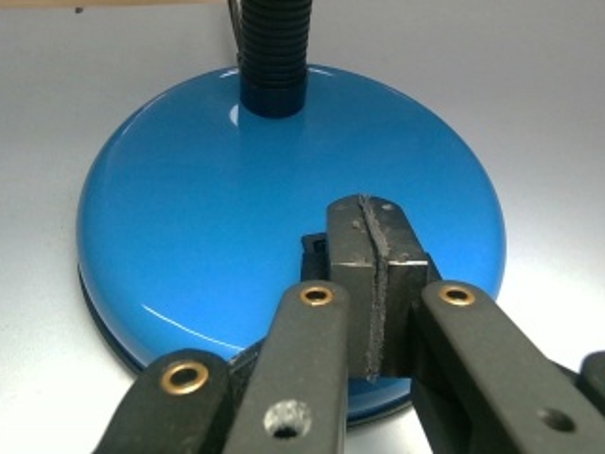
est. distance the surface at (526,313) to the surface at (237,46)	0.186m
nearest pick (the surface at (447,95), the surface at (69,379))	the surface at (69,379)
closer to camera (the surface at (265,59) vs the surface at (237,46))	the surface at (265,59)
